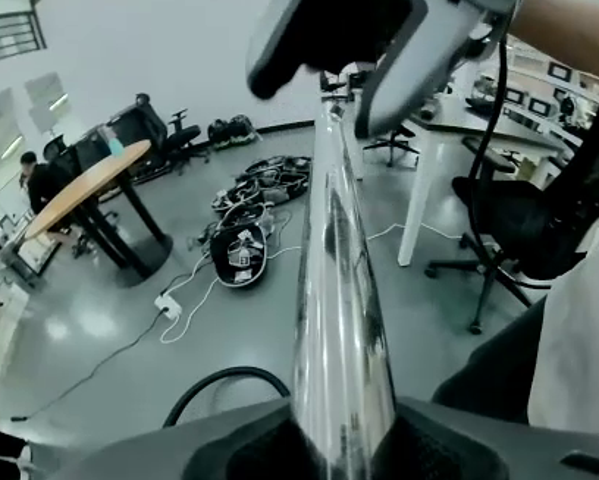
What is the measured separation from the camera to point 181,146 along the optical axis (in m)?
3.020

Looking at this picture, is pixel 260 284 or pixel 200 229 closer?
pixel 260 284

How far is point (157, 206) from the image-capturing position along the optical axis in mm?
2399

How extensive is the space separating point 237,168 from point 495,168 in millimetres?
2607

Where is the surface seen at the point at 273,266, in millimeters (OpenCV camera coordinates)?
(-158, 158, 1359)

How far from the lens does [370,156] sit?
2.433 m

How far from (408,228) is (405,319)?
450 mm

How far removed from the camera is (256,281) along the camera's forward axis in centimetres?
129.3

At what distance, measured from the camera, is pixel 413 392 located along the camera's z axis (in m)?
0.677

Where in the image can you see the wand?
[342,285]

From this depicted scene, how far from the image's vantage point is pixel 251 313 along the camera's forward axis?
1.127 m

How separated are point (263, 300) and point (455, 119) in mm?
1248

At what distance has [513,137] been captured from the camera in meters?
0.654

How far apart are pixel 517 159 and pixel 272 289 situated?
14.191 feet

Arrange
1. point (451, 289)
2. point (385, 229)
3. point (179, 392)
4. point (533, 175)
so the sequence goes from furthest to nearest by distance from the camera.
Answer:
point (533, 175)
point (385, 229)
point (451, 289)
point (179, 392)

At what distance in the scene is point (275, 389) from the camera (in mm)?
807

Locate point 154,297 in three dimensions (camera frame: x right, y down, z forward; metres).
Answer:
(-0.976, 0.338, 1.360)

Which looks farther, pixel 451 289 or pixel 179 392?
pixel 451 289
